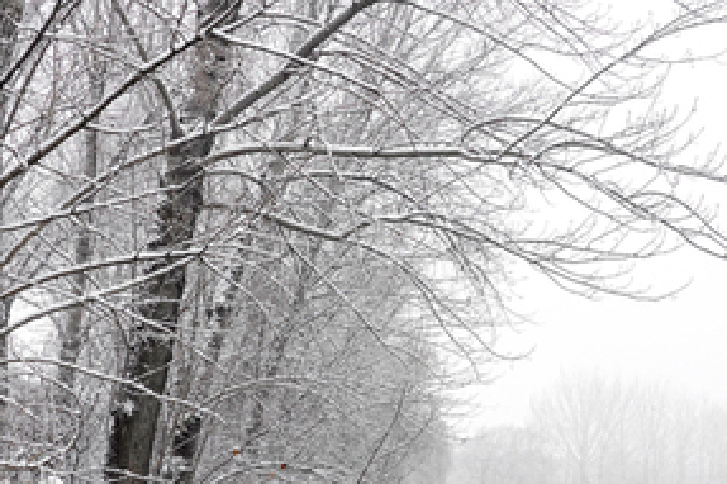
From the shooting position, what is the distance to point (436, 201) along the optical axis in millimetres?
8408

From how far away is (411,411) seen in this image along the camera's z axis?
1878cm

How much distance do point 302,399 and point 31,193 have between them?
435cm

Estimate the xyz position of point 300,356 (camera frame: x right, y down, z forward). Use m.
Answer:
(-0.77, 1.40, 14.00)

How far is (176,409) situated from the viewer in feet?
38.9

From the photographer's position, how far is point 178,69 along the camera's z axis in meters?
7.90

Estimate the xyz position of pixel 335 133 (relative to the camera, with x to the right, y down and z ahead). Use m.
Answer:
(-0.26, -1.00, 10.88)

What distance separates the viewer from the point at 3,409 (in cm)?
975

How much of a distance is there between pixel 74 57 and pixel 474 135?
7.66 feet

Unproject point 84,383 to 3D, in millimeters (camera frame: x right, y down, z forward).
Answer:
(-2829, 1450, 11696)

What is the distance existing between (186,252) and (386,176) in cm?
250

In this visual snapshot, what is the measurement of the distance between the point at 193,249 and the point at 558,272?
2.28 metres

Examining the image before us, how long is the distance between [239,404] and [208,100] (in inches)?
289

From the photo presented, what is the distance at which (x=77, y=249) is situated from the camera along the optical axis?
10.1m

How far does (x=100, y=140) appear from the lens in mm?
11801

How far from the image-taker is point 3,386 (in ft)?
31.7

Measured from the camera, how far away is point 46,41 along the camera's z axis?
457 centimetres
